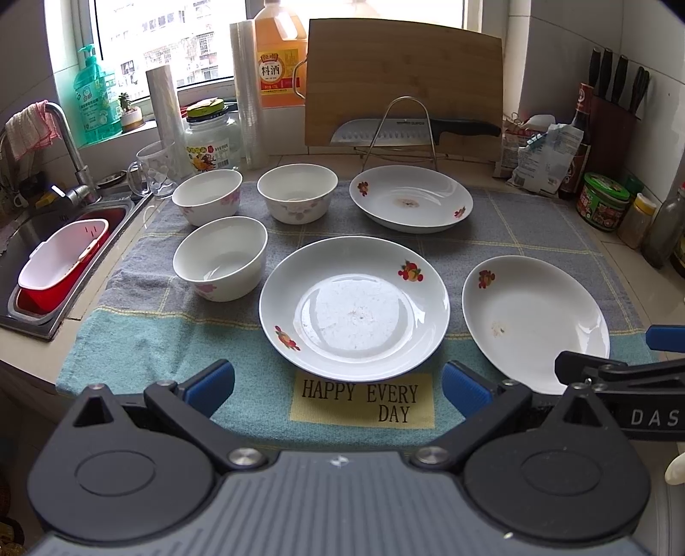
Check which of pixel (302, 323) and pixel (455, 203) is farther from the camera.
Pixel (455, 203).
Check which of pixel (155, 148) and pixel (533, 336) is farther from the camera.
Pixel (155, 148).
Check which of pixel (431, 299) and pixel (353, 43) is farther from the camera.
Pixel (353, 43).
